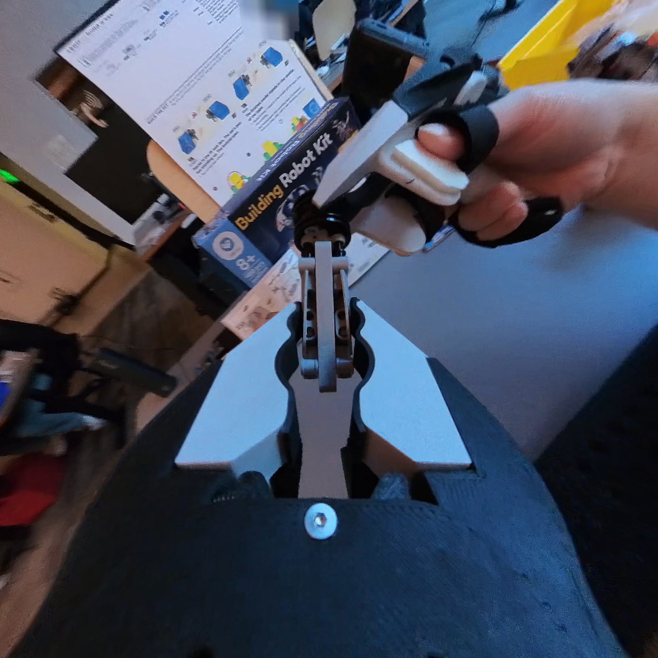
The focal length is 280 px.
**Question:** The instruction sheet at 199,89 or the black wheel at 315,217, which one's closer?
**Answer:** The black wheel.

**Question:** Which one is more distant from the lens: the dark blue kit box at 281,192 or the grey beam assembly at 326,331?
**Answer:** The dark blue kit box.

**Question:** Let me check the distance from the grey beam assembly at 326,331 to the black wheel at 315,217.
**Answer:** 6.2 cm.

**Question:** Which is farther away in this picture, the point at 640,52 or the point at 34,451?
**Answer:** The point at 34,451.

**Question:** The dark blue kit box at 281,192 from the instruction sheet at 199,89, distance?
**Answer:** 22.3 cm.

